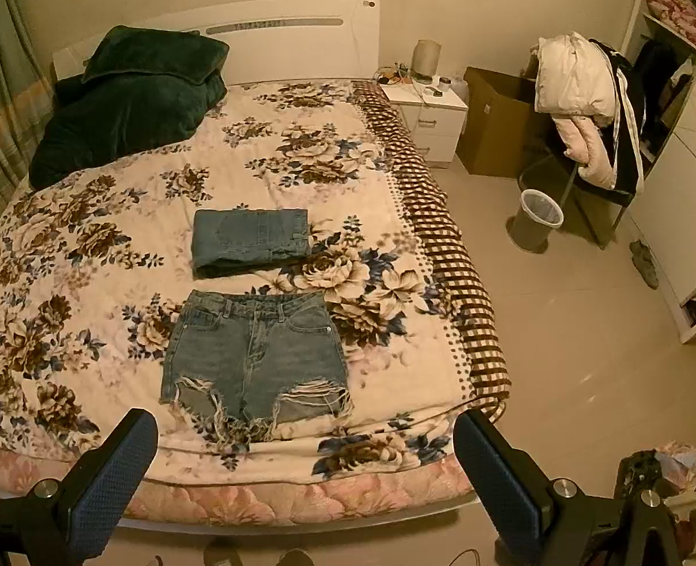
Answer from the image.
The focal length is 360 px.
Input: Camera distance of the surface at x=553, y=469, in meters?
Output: That's 1.118 m.
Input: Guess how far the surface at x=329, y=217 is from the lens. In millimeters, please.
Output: 1032 mm.
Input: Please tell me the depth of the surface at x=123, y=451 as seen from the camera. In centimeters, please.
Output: The surface at x=123, y=451 sits about 8.9 cm away.
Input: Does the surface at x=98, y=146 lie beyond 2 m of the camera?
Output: No
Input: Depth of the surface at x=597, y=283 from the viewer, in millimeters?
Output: Roughly 1726 mm from the viewpoint.
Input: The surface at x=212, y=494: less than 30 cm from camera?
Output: No
